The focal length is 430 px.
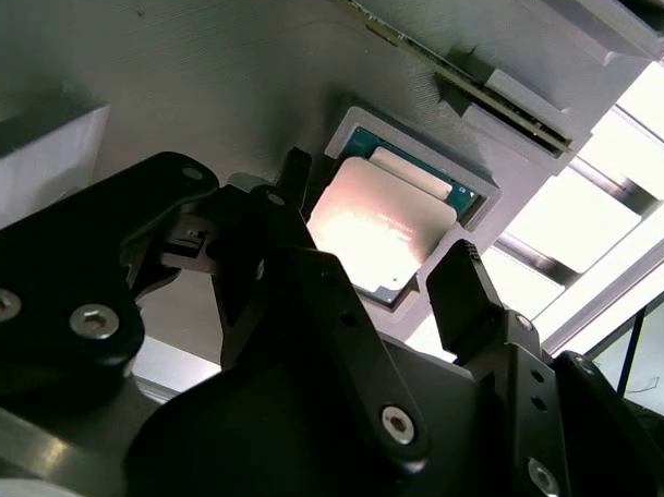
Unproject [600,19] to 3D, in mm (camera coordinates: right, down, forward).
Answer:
(66, -56, 103)

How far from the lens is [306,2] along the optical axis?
122 mm

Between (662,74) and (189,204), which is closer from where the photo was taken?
(189,204)

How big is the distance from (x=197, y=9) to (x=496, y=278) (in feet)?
0.482

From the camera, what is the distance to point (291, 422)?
0.067 meters

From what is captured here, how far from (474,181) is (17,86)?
5.87 inches

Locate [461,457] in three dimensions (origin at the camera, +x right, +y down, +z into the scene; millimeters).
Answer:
(22, 35, 72)

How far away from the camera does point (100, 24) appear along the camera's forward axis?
127 millimetres

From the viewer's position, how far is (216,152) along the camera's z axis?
147 millimetres

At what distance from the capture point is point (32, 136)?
0.368 feet

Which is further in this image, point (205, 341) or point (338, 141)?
point (205, 341)

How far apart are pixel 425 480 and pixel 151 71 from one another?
0.133 metres

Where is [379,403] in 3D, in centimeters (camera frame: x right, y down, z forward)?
(0.7, 2.4, 6.6)

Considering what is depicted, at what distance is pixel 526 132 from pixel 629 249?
3.59 inches

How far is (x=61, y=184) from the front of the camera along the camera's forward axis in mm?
137

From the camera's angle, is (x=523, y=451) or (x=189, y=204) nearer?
(x=523, y=451)

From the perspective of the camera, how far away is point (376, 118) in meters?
0.128

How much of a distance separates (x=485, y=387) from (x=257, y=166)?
0.100 metres

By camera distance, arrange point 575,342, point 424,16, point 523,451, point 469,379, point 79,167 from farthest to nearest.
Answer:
point 575,342
point 79,167
point 424,16
point 469,379
point 523,451

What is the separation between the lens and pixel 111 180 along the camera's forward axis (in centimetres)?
9.4

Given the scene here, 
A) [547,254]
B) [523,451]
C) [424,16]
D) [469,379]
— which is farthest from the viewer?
[547,254]

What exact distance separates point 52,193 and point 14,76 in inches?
1.54

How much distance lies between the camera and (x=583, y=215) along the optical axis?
16.4 cm
